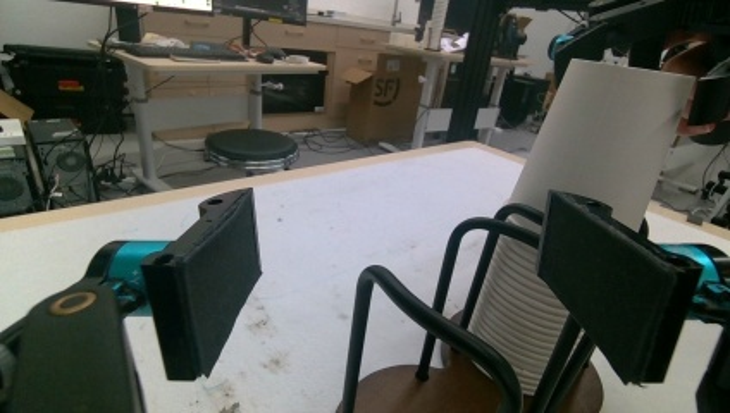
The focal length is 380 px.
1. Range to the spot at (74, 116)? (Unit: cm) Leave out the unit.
228.2
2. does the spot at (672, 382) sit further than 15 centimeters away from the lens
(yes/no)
yes
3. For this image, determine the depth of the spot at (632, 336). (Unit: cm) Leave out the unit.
6.5
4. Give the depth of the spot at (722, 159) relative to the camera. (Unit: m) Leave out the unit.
2.638
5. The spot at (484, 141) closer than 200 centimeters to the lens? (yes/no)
no
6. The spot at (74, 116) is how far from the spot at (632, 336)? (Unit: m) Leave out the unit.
2.935
